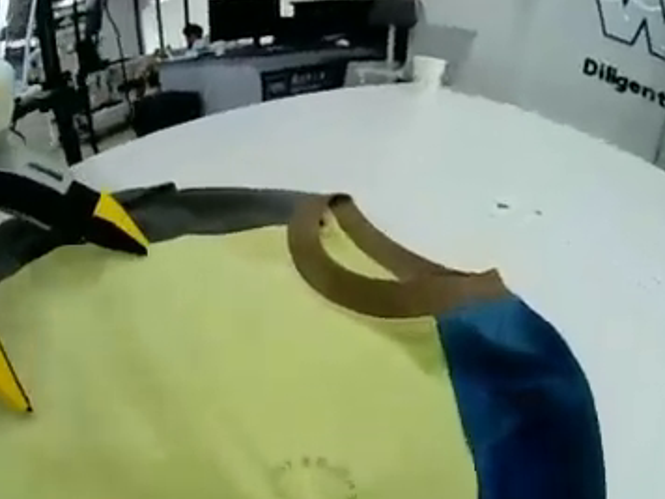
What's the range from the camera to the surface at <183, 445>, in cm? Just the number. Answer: 12.9
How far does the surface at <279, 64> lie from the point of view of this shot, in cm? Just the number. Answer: 194.2
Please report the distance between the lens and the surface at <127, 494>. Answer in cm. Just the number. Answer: 10.9
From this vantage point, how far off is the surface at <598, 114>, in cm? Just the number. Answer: 185.6
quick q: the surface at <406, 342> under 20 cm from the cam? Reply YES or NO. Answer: YES.
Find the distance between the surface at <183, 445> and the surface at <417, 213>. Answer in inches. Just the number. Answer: 9.0
